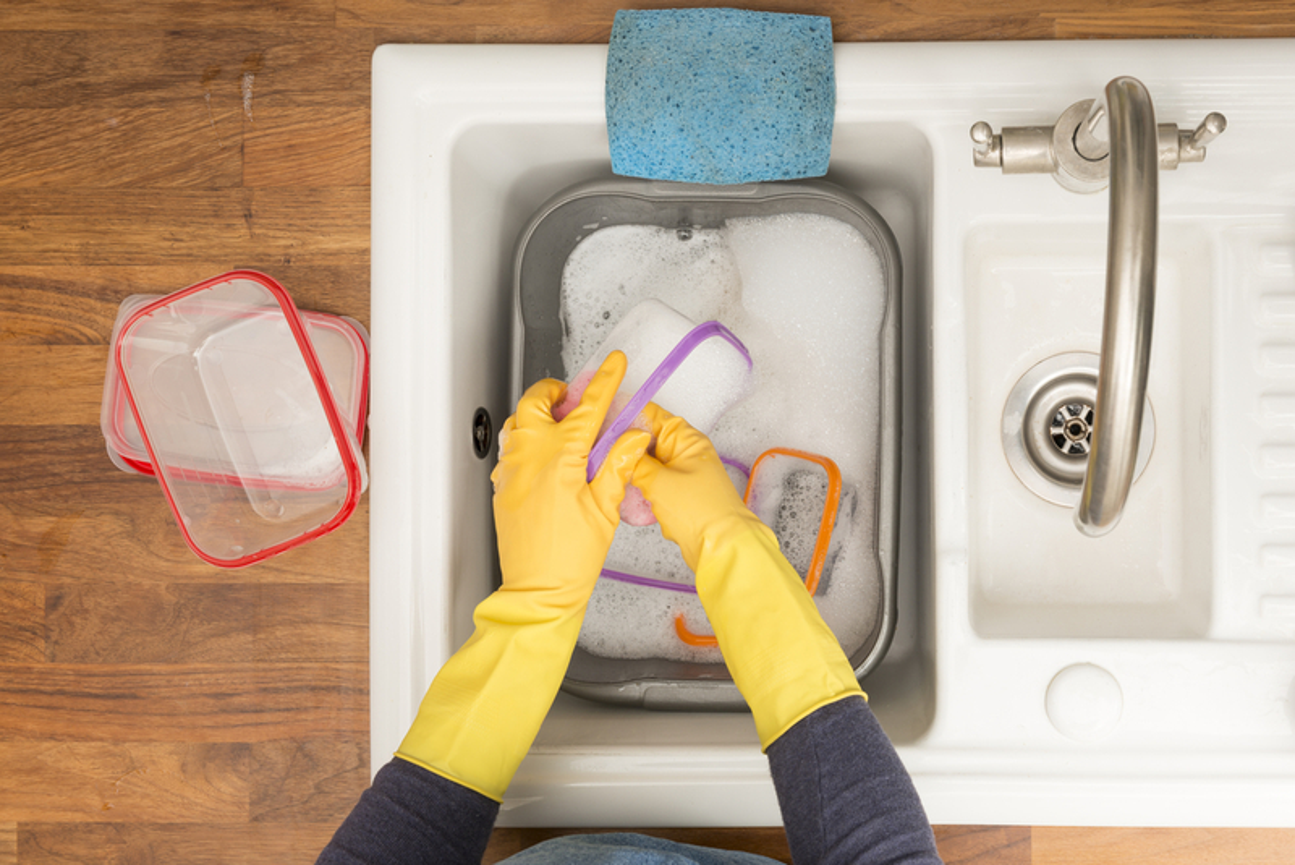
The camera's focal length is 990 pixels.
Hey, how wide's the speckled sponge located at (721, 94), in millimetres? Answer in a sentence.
Measured across, the speckled sponge located at (721, 94) comes to 134 mm.
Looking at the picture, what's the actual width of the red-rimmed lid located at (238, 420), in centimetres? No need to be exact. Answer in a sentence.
For the red-rimmed lid located at (238, 420), the width is 12 cm.
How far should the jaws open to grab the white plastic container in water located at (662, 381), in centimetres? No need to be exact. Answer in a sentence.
The white plastic container in water located at (662, 381) is approximately 9 cm in width.
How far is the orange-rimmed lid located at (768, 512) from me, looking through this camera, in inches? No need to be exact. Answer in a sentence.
The depth of the orange-rimmed lid located at (768, 512) is 27 in.
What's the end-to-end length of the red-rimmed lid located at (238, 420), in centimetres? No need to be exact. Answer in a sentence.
The longest visible dimension of the red-rimmed lid located at (238, 420) is 17 cm.
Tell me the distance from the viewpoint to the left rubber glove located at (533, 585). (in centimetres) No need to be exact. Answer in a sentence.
Measured from the camera, the left rubber glove located at (533, 585) is 59 cm away.
